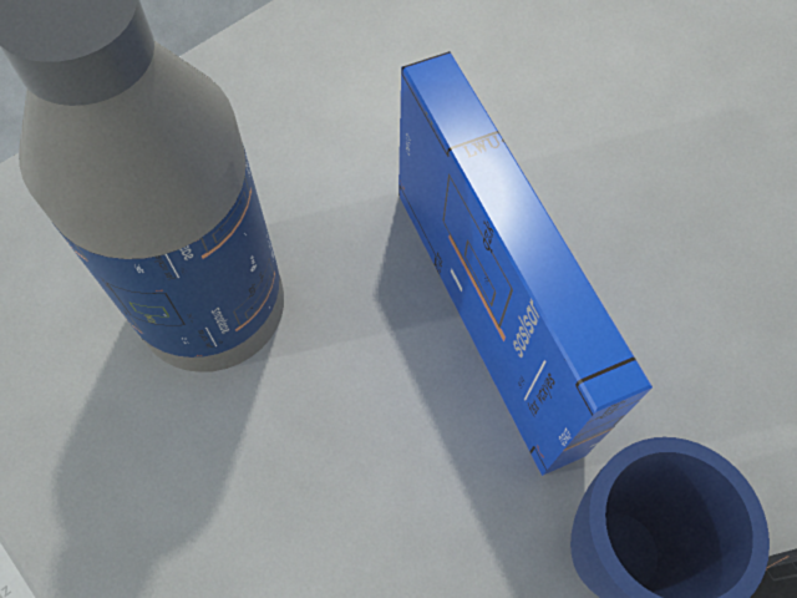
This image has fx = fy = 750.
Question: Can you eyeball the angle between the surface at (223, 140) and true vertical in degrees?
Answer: 27

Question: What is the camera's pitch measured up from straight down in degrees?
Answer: 26

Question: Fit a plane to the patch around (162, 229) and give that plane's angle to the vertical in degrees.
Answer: 0

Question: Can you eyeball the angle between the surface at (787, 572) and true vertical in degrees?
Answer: 0

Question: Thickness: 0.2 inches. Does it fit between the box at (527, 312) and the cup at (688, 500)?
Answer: yes

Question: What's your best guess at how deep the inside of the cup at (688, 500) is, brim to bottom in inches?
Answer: 2.1

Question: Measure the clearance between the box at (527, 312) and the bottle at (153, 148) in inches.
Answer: 2.2

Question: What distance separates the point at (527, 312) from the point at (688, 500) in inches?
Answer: 2.9

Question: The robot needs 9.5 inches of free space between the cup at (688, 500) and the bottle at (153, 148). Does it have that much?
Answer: no

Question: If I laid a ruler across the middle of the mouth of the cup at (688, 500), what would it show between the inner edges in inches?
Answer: 1.5

